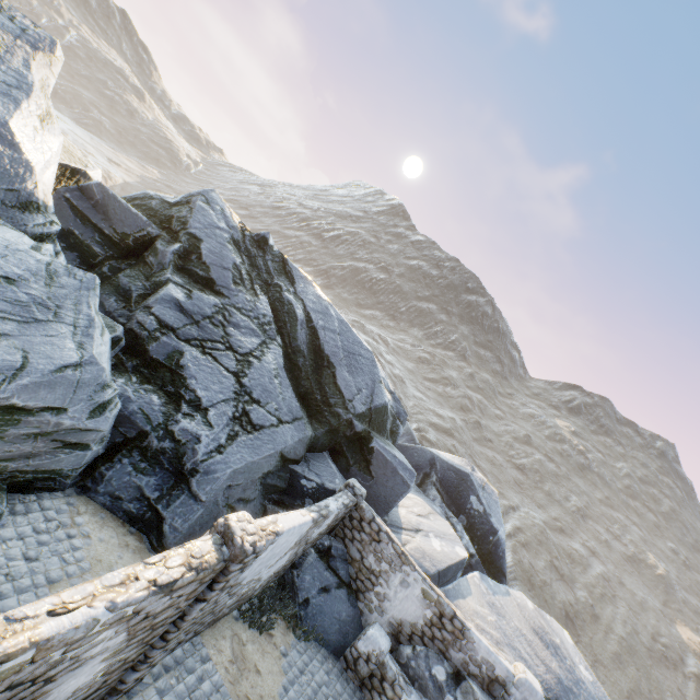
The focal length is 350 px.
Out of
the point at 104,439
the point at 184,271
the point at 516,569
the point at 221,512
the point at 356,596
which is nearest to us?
the point at 104,439

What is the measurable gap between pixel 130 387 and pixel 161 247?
5.57m

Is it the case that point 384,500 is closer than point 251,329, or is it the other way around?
point 251,329

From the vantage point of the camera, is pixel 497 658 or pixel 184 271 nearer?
pixel 497 658

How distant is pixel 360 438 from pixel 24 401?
33.1 ft

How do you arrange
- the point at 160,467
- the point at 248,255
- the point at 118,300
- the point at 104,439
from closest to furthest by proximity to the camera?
the point at 104,439 → the point at 160,467 → the point at 118,300 → the point at 248,255

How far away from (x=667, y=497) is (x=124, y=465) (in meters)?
110

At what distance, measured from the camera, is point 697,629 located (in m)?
44.3

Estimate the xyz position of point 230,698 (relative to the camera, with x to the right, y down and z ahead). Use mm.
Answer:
(-2280, 6633, 6664)

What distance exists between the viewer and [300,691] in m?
7.82

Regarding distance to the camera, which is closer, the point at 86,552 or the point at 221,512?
the point at 86,552

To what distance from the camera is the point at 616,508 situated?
62438 millimetres

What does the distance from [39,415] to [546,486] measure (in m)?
60.4

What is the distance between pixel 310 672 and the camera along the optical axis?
841 cm

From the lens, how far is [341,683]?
348 inches

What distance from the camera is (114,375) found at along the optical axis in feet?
29.6

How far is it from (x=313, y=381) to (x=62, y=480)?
786 centimetres

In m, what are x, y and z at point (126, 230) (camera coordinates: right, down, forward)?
(-7.81, -4.18, 12.23)

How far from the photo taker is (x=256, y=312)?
12.5 metres

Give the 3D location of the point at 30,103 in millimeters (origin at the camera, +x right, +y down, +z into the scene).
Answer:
(-8341, -6430, 9125)

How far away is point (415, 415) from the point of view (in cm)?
4162

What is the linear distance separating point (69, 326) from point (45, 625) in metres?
5.68

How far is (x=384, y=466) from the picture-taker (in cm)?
1320
